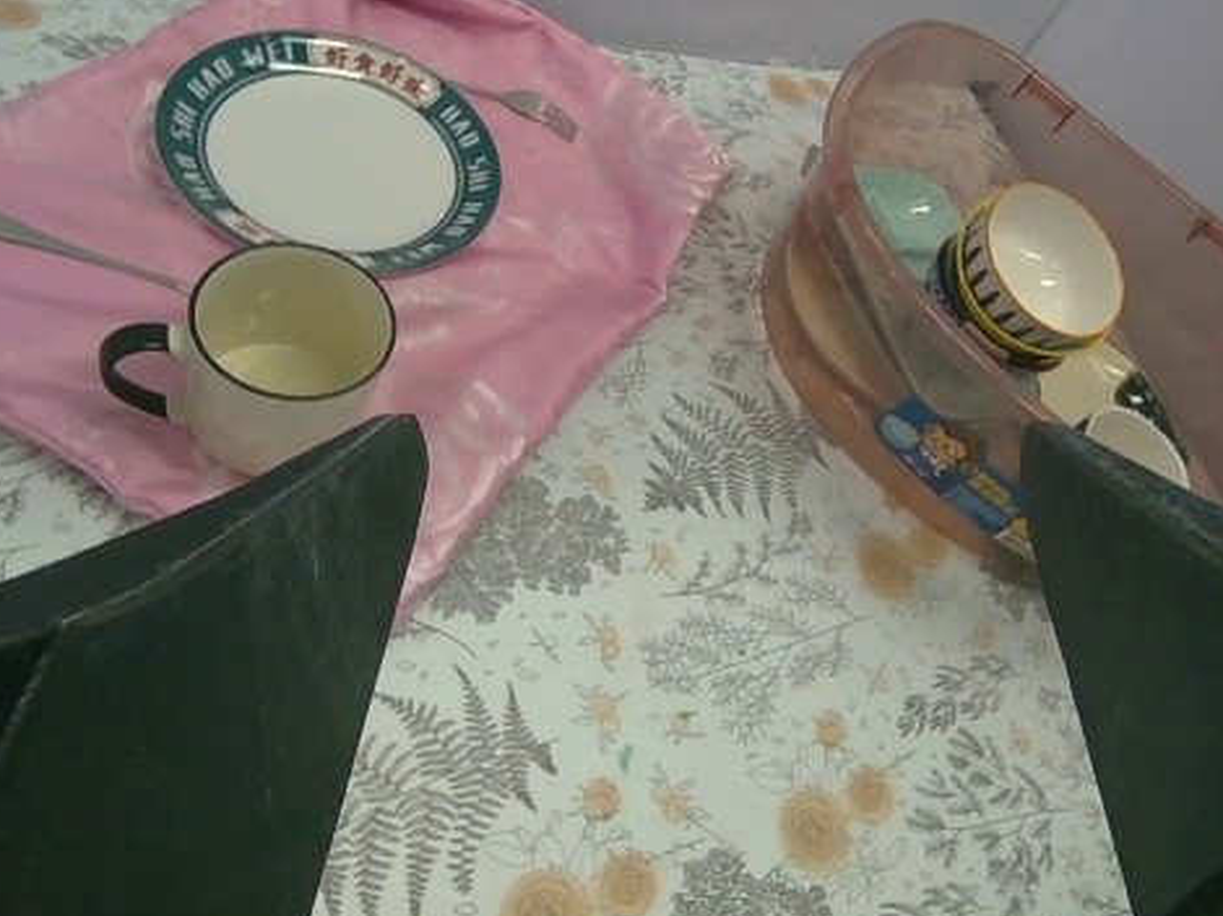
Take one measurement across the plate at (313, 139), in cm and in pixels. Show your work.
Real size ≈ 20.1 cm
Opposite edges: (157, 106), (501, 188)
Size in the image = √((501 − 157)² + (188 − 106)²) = 354 px
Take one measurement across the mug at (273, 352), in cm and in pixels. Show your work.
Real size ≈ 11.7 cm
Opposite edges: (171, 420), (377, 284)
Size in the image = √((377 − 171)² + (420 − 284)²) = 247 px
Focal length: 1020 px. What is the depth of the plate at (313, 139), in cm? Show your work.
Depth = focal length × real size ÷ size in the image = 1020 × 20.1 ÷ 354 = 57.9 cm
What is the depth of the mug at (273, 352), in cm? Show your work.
Depth = focal length × real size ÷ size in the image = 1020 × 11.7 ÷ 247 = 48.3 cm
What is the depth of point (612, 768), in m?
0.498
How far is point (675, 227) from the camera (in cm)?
68.8
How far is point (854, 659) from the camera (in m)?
0.595
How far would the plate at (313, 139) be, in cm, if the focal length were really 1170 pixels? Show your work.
Depth = focal length × real size ÷ size in the image = 1170 × 20.1 ÷ 354 = 66.4 cm
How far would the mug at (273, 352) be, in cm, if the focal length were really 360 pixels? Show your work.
Depth = focal length × real size ÷ size in the image = 360 × 11.7 ÷ 247 = 17.1 cm
